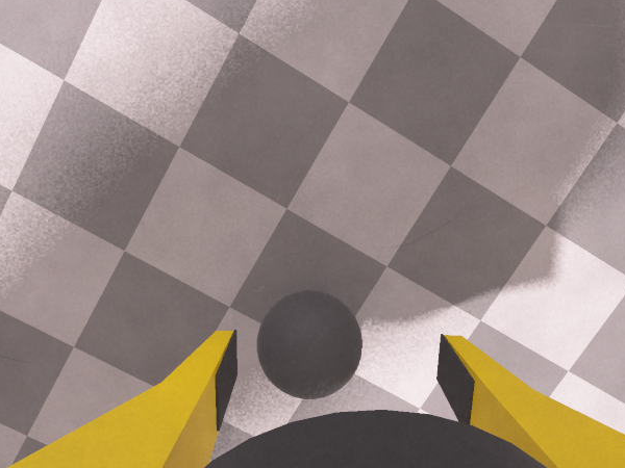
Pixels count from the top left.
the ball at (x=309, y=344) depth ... 14 cm.
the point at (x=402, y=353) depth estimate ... 18 cm.
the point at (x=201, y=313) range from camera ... 18 cm.
